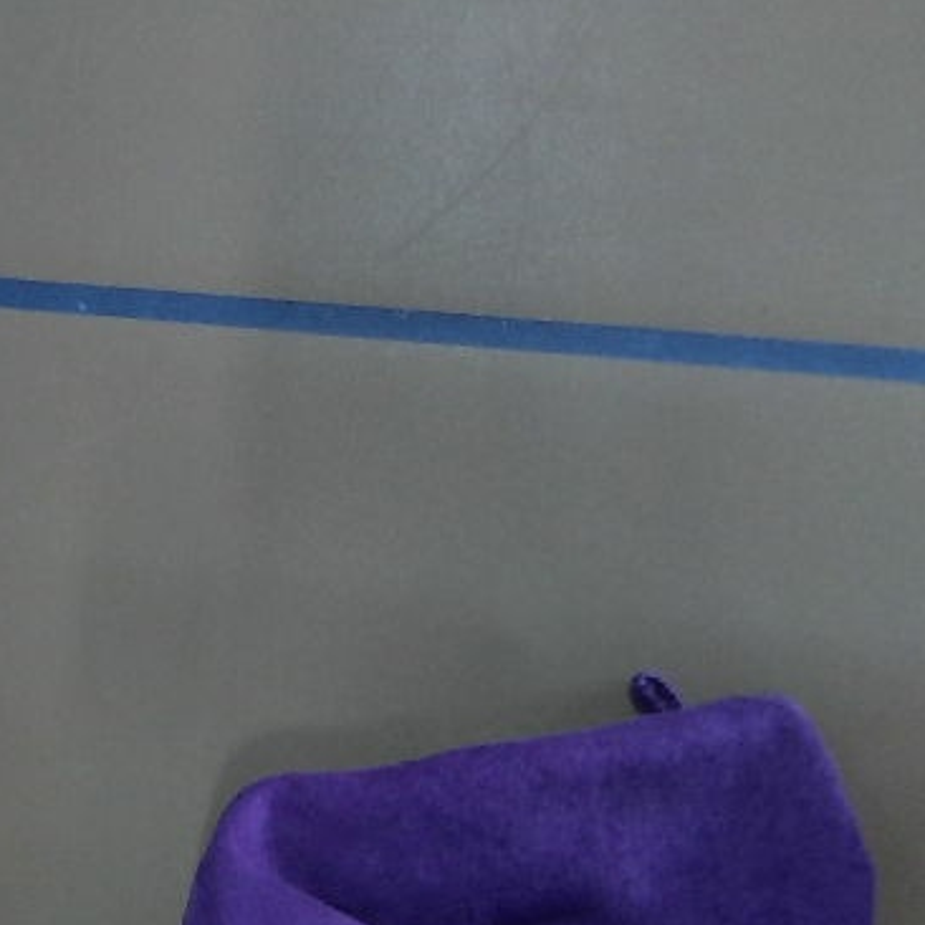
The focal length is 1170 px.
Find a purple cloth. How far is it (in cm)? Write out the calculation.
Position in the image: (615, 918)
Edges: (193, 893), (870, 893)
Size in pixels = 870 − 193 = 677 px
Physical size ≈ 16.6 cm
Depth = focal length × physical size ÷ size in pixels = 1170 × 16.6 ÷ 677 = 28.7 cm
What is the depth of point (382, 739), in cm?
31.7
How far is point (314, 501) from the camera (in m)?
0.335
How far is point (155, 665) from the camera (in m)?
0.327
